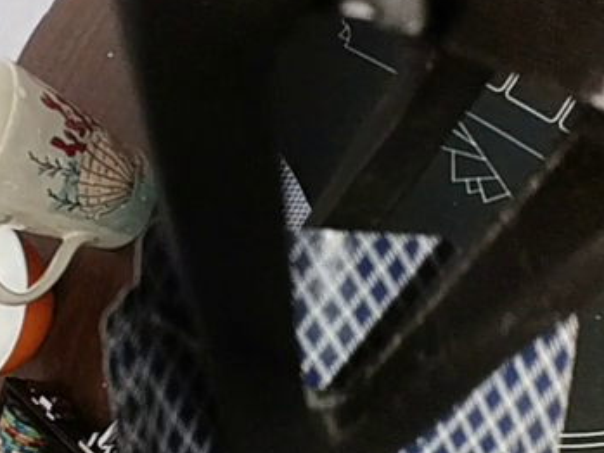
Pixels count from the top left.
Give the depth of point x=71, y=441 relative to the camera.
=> 13.2 in
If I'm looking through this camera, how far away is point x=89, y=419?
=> 14.7 in
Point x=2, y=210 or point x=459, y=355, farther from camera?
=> point x=2, y=210
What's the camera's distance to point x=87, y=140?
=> 12.8 in
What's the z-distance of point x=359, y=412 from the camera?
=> 2.5 in
